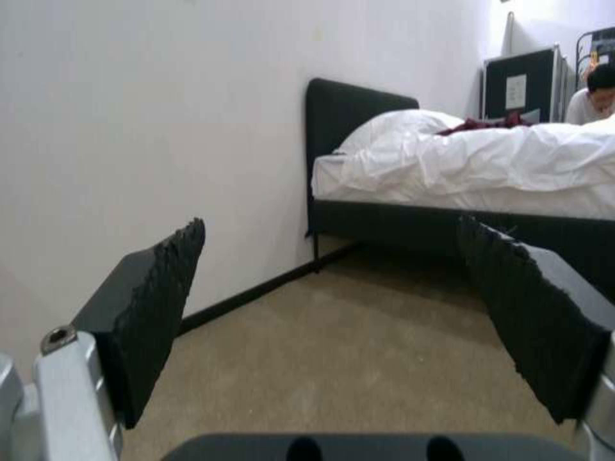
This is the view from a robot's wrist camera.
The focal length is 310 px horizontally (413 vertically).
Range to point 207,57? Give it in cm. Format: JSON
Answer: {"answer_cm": 122.8}
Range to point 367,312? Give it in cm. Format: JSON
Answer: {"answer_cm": 128.8}
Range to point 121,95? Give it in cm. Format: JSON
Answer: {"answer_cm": 103.5}
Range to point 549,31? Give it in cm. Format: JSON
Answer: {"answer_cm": 341.3}
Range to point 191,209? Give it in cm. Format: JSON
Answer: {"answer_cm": 124.1}
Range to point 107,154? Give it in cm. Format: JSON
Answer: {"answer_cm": 102.4}
